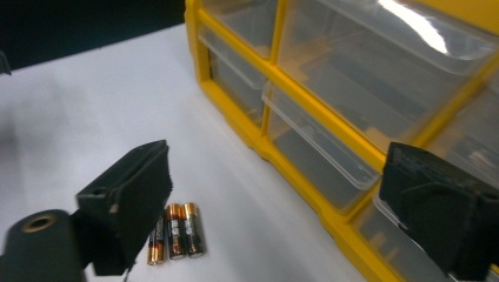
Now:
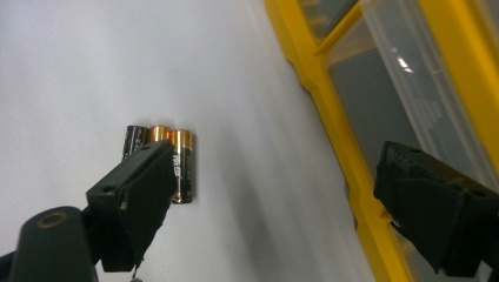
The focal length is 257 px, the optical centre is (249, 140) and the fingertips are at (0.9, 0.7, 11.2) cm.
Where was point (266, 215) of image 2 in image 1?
[263, 252]
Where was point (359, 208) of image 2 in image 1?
[325, 221]
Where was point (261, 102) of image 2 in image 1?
[239, 176]
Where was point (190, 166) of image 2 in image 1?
[197, 225]
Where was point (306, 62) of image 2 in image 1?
[258, 142]
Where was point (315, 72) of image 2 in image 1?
[266, 146]
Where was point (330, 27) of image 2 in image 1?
[261, 117]
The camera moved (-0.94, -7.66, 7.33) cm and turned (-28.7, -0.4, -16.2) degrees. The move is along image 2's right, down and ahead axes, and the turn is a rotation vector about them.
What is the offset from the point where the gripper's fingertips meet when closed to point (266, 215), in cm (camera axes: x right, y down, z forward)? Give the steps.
Same point in image 1: (263, 252)
Lens distortion: small
With the camera's turn undone = (263, 252) rotated by (28.7, 0.4, 16.2) degrees = (252, 118)
Parallax in y = 118 - 215 = -97 px
Pixels from centre = 118 - 140 = -22 px
Depth = (focal length · move down - pixels from centre · move ahead) / parallax = (257 · (-7.66) - (-22) · 7.33) / (-97) = (-1968.62 - (-161.26)) / (-97) = -1807.36 / (-97) = 18.6 cm
Right of the camera = (x - centre x) · depth / focal length = (266 - 249) · 18.6 / 257 = 1.2 cm
Down from the camera = (y - centre y) · depth / focal length = (215 - 140) · 18.6 / 257 = 5.4 cm
Offset = (right, down, depth) - fingertips = (1.2, 5.4, 18.6) - (0.9, 0.7, 11.2) = (0.3, 4.7, 7.4) cm
Between the fingers? no
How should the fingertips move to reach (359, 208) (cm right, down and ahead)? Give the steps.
Same point in image 1: (325, 221)
Lens distortion: small
With the camera's turn undone = (325, 221) rotated by (28.7, 0.4, 16.2) degrees = (317, 108)
Parallax in y = 108 - 208 = -100 px
Pixels from centre = 108 - 140 = -32 px
Depth = (focal length · move down - pixels from centre · move ahead) / parallax = (257 · (-7.66) - (-32) · 7.33) / (-100) = (-1968.62 - (-234.56)) / (-100) = -1734.06 / (-100) = 17.3 cm
Right of the camera = (x - centre x) · depth / focal length = (359 - 249) · 17.3 / 257 = 7.4 cm
Down from the camera = (y - centre y) · depth / focal length = (208 - 140) · 17.3 / 257 = 4.6 cm
Offset = (right, down, depth) - fingertips = (7.4, 4.6, 17.3) - (0.9, 0.7, 11.2) = (6.5, 3.9, 6.1) cm
Between the fingers? no
